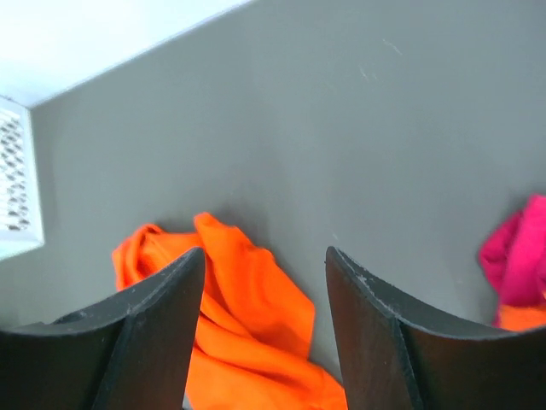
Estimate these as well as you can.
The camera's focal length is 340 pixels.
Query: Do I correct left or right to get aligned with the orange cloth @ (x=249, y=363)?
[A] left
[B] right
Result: [A]
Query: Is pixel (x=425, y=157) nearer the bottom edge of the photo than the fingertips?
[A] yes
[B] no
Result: [B]
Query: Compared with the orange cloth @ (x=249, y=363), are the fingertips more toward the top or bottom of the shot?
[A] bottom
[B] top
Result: [B]
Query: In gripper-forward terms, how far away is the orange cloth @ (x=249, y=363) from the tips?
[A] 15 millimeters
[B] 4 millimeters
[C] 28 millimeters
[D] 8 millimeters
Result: [C]
